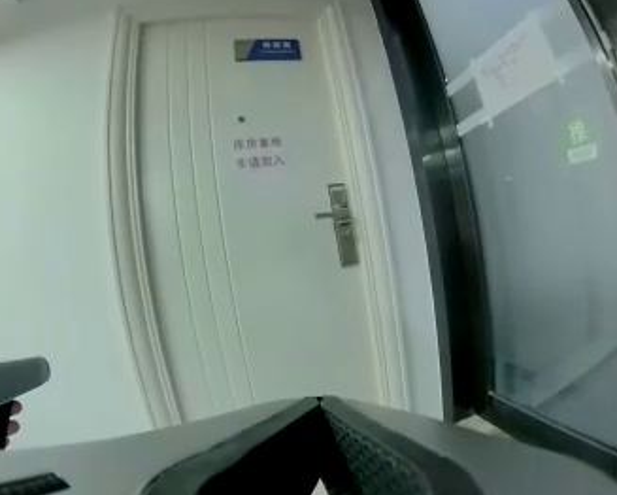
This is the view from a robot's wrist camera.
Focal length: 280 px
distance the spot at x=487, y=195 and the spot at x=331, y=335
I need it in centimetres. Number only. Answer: 80.5
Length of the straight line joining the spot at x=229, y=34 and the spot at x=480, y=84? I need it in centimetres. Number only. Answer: 103.5
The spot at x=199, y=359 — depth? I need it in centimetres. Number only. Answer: 97.4
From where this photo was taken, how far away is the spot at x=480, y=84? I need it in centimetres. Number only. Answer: 85.8
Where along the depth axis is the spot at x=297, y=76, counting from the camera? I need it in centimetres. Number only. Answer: 110.8
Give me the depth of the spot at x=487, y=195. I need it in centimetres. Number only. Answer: 94.2
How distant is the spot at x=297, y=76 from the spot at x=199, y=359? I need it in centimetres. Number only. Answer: 120.1
